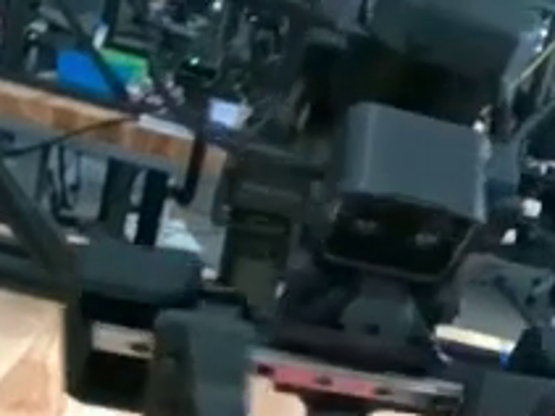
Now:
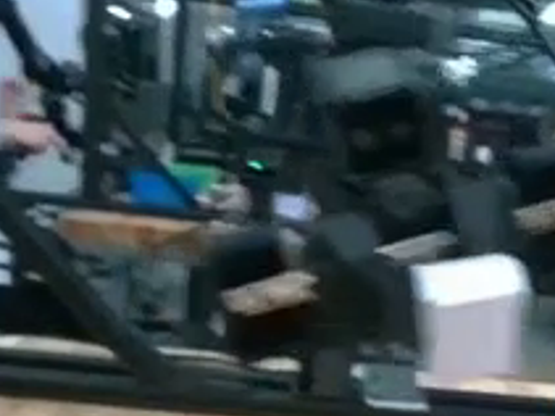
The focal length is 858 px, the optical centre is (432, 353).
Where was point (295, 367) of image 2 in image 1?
[213, 275]
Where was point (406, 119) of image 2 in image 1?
moved
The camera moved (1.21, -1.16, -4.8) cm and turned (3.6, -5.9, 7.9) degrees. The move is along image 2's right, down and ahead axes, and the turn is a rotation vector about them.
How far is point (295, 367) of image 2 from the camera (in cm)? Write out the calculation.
In image 1: (213, 275)
Lens distortion: small
Without the rotation = (213, 275) rotated by (-3.6, 5.9, -7.9) degrees = (301, 354)
Disparity in y = 354 - 367 = -13 px
Pixels from centre = 354 - 353 = 1 px
Depth = (focal length × move down - pixels from centre × move ahead) / disparity = (858 × (-1.16) - 1 × (-4.8)) / (-13) = (-995.28 - (-4.8)) / (-13) = -990.48 / (-13) = 76.2 cm
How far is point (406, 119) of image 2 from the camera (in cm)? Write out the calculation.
In image 1: it moved, so can't triangulate
Estimated depth ≈ 38.0 cm
